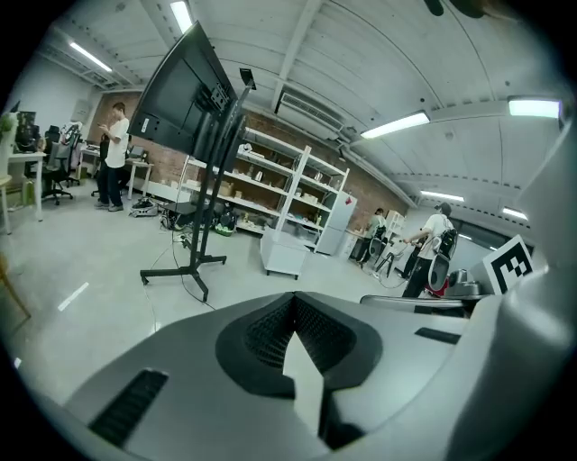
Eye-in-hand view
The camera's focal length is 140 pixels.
Need depth of the surface at <250, 242> from the camera. Give it in centimetres.
Answer: 232
What is the depth value of the surface at <368, 149> (centimetres)?
Answer: 296
What depth does the camera see the surface at <286, 128> at (centimetres)?
Answer: 272
I want the one farther from the camera, the surface at <224, 237> or the surface at <199, 221>.
Answer: surface at <224, 237>
Depth reading at the surface at <360, 135> (centimetres)?
Answer: 254
Is distance camera to the surface at <248, 204> smaller than 470 centimeters? (Y/N)
Answer: Y
